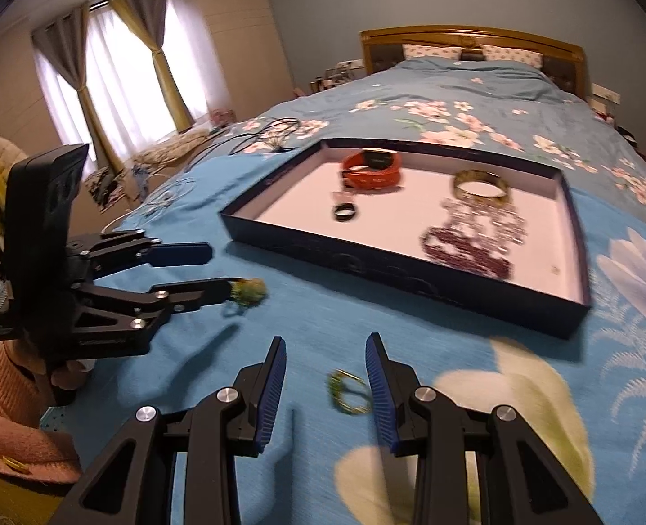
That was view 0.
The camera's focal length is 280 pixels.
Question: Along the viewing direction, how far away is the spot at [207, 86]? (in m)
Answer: about 2.11 m

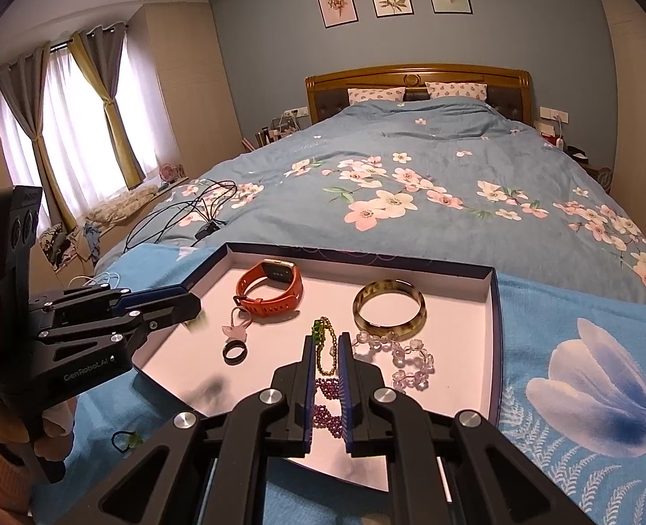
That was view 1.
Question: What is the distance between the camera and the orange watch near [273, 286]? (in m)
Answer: about 0.29 m

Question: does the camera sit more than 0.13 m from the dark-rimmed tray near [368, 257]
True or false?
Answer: true

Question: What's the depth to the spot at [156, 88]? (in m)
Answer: about 1.75 m

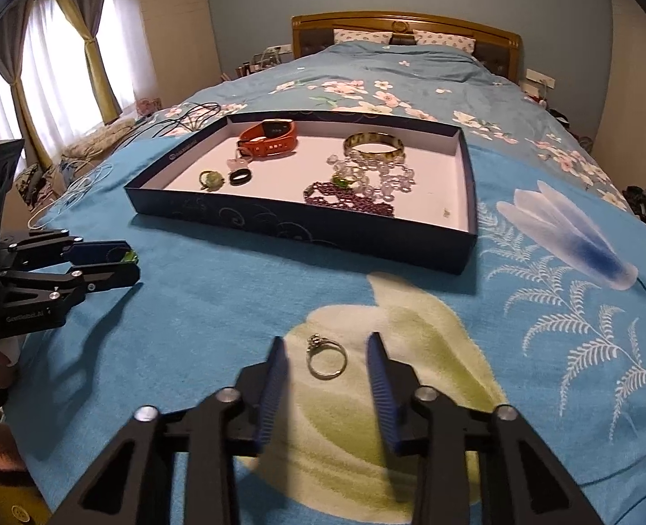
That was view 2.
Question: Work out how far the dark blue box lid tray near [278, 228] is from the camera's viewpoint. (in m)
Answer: about 0.18 m

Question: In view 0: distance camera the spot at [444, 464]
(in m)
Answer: about 0.05 m

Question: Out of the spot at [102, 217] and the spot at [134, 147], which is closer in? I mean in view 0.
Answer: the spot at [102, 217]

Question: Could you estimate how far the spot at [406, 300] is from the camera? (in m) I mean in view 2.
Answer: about 0.14 m

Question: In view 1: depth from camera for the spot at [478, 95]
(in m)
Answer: about 1.37 m

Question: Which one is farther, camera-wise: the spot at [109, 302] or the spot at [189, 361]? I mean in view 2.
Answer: the spot at [109, 302]

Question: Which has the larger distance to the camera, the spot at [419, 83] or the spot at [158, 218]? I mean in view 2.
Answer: the spot at [419, 83]

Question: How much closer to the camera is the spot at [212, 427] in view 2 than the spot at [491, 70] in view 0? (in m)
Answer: 1.12 m

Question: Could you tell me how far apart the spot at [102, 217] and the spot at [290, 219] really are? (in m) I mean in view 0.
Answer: about 1.99 m

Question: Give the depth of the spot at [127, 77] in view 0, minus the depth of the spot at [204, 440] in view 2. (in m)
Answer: 1.47 m

